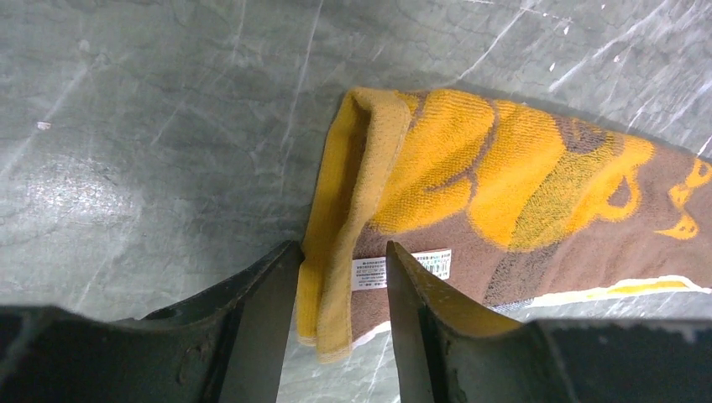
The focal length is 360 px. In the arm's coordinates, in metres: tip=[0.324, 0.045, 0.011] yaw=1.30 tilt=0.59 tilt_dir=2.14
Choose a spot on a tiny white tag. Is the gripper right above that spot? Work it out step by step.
Tiny white tag: pixel (367, 268)
Going straight down, the gripper lands at: (340, 246)
Offset right in the image: about 0.016 m
Offset up in the image: about -0.019 m
Image right, in the arm's axes = (cos(yaw), sin(yaw)) = (cos(1.30), sin(1.30)) = (0.267, 0.964)
Image up, in the arm's axes = (-sin(yaw), cos(yaw)) = (-0.964, 0.267)
Move = offset right * image right + offset up * image up = 0.016 * (0.267, 0.964) + (-0.019) * (-0.964, 0.267) = (0.023, 0.010) m
Goal = tip + move = (0.324, 0.045) + (0.023, 0.010) = (0.347, 0.055) m
Distance to move = sqrt(0.023^2 + 0.010^2) = 0.025 m
Lined up (within 0.02 m)? 0.025 >= 0.02, so no
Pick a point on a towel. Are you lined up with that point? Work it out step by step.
Towel: pixel (562, 205)
Going straight down, the gripper lands at: (340, 246)
Offset right in the image: about 0.142 m
Offset up in the image: about -0.011 m (measured parallel to the ground, though from here the point appears above the landing spot)
Image right, in the arm's axes = (cos(yaw), sin(yaw)) = (cos(1.30), sin(1.30)) = (0.267, 0.964)
Image up, in the arm's axes = (-sin(yaw), cos(yaw)) = (-0.964, 0.267)
Move = offset right * image right + offset up * image up = 0.142 * (0.267, 0.964) + (-0.011) * (-0.964, 0.267) = (0.049, 0.134) m
Goal = tip + move = (0.324, 0.045) + (0.049, 0.134) = (0.373, 0.179) m
Distance to move = sqrt(0.049^2 + 0.134^2) = 0.143 m
Lined up (within 0.02 m)? 0.143 >= 0.02, so no
